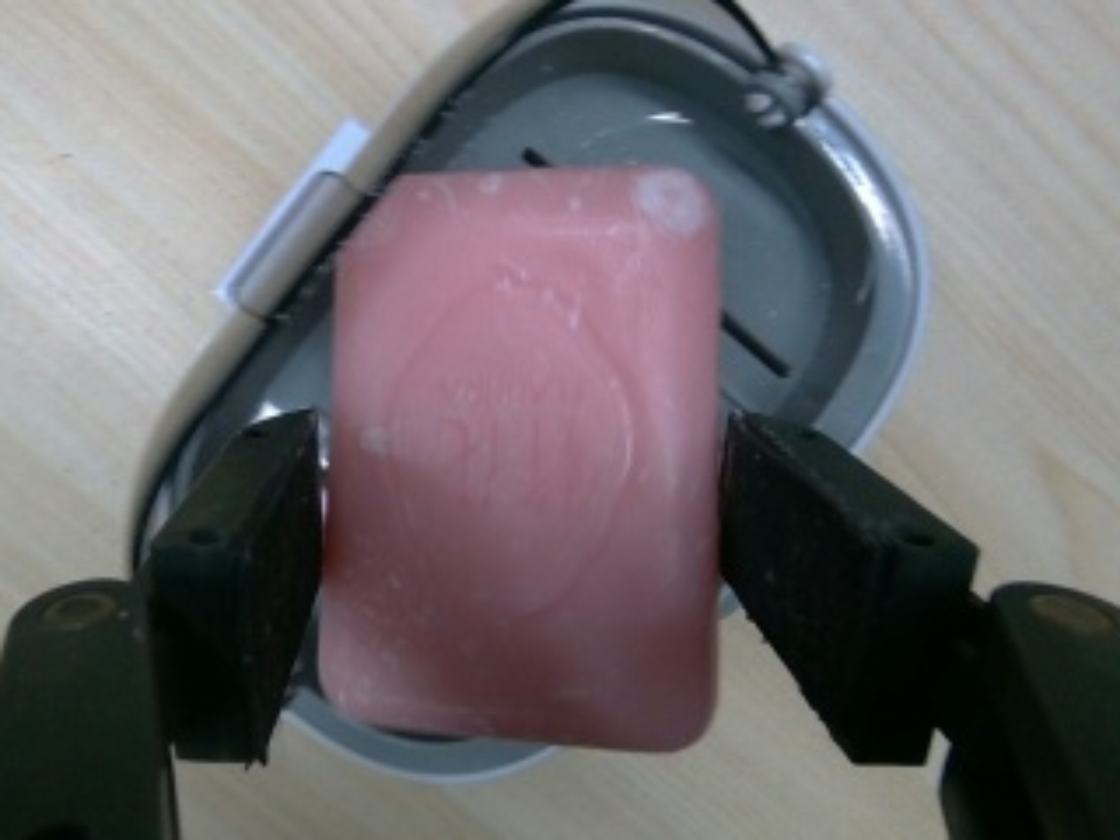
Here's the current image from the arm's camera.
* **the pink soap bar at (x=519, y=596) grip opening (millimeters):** 46
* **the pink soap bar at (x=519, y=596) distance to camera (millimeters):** 90
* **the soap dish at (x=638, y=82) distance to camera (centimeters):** 13.9
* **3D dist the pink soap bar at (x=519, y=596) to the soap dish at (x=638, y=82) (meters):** 0.100
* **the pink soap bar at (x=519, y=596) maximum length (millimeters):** 69
